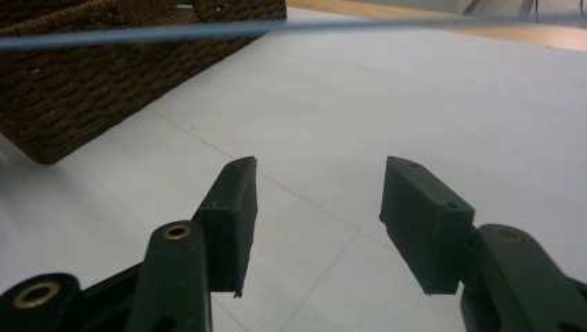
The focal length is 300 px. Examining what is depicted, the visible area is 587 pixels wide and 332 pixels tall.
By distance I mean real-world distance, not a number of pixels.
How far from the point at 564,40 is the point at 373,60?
22.7 cm

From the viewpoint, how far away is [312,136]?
0.274 meters

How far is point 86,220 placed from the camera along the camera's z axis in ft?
0.810

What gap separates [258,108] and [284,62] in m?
0.093

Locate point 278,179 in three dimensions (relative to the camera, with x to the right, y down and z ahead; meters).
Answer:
(-0.011, 0.010, 0.245)

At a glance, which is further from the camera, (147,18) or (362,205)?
(147,18)

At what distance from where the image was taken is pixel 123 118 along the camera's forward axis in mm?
337

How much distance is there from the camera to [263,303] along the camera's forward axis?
0.179 metres

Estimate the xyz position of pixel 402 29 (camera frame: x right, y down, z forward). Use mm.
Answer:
(142, -176, 385)

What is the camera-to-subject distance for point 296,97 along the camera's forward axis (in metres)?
0.320

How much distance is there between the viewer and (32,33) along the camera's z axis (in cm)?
24.9

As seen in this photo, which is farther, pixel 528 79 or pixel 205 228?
pixel 528 79

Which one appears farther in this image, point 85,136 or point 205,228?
point 85,136

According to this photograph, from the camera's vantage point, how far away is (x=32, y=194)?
0.277 m

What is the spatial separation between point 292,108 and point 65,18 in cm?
21.6

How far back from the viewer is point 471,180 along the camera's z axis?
8.47 inches

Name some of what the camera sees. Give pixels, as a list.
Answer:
- hanger wire (206, 28)

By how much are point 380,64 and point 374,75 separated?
2.4cm
